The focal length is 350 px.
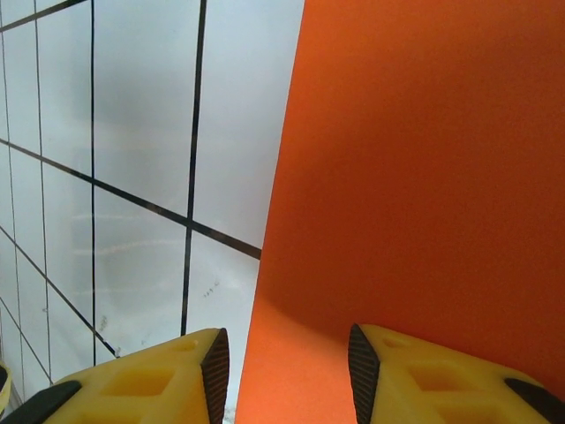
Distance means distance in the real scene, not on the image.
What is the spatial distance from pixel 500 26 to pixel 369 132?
0.105ft

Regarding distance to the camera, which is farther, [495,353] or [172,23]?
[172,23]

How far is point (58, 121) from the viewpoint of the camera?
23.6 centimetres

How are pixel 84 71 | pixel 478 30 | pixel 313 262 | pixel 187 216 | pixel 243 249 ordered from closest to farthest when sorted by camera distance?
pixel 478 30, pixel 313 262, pixel 243 249, pixel 187 216, pixel 84 71

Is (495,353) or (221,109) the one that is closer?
(495,353)

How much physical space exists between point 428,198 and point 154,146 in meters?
0.122

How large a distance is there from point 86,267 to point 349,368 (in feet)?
0.645

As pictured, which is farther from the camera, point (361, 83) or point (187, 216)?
point (187, 216)

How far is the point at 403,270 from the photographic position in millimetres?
83

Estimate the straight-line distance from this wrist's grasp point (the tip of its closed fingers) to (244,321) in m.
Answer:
0.038

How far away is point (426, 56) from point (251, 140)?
0.059 metres

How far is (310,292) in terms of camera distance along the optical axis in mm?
102

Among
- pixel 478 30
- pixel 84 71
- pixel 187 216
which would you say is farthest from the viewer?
pixel 84 71

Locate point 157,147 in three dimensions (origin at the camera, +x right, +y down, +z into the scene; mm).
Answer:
(-55, -30, 154)

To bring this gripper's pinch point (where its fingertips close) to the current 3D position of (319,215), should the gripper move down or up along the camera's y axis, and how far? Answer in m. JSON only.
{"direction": "up", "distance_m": 0.034}

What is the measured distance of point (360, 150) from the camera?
0.087m

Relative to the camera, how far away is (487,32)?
0.220 feet

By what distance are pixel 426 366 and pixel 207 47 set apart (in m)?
0.121

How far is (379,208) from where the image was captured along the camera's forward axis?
0.280ft

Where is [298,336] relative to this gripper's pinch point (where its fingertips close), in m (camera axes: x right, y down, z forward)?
(0.003, 0.002, 0.013)

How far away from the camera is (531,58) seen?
63 millimetres

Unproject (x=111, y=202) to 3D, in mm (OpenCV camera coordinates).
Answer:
(-94, -7, 192)

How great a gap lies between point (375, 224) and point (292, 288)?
0.034m

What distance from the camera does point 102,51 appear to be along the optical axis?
0.181 metres

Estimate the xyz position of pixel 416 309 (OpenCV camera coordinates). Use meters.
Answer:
(0.032, 0.022, 0.082)

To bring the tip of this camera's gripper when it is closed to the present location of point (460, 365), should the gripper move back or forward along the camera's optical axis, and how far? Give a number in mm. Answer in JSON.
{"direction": "back", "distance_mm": 25}

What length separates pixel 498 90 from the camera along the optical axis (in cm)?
6.7
